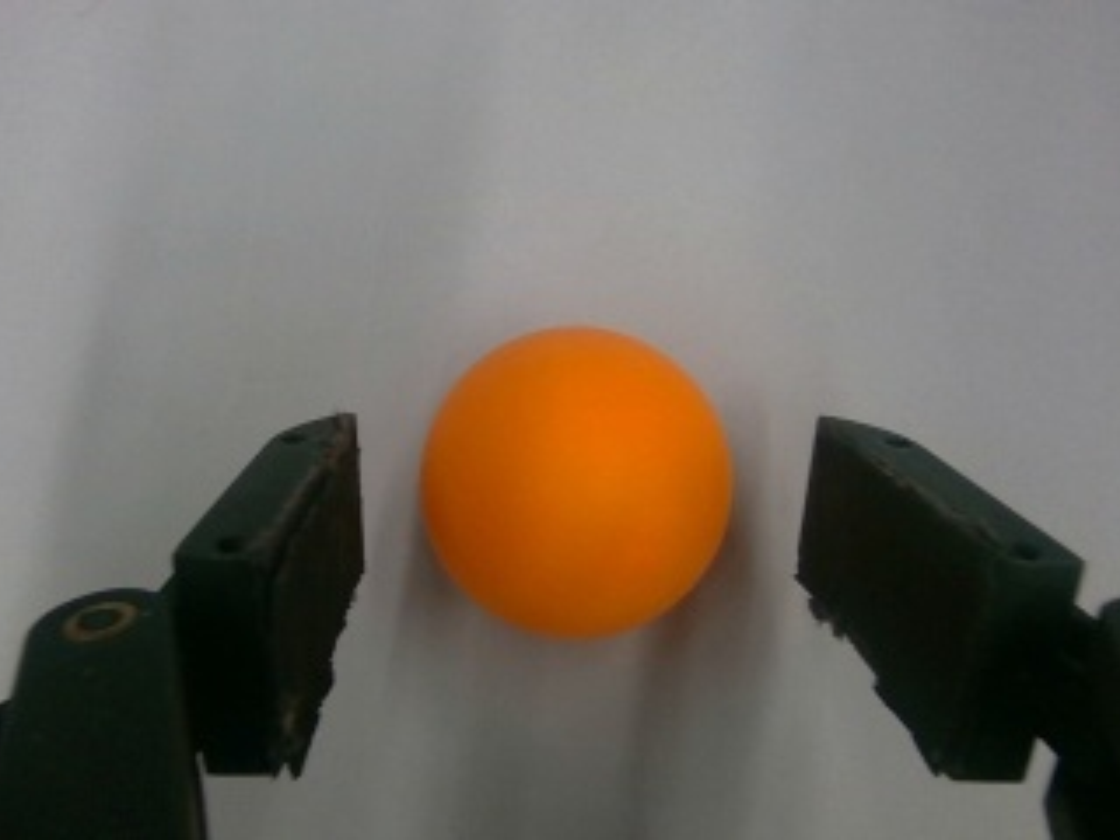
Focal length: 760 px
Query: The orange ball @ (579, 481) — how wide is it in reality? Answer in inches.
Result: 1.5 inches.
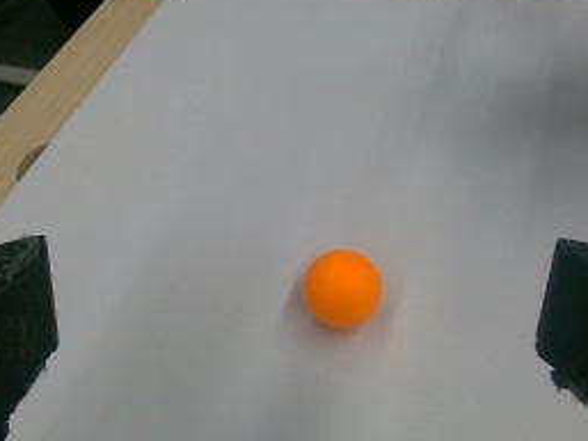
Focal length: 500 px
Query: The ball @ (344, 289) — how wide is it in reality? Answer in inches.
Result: 1.6 inches.
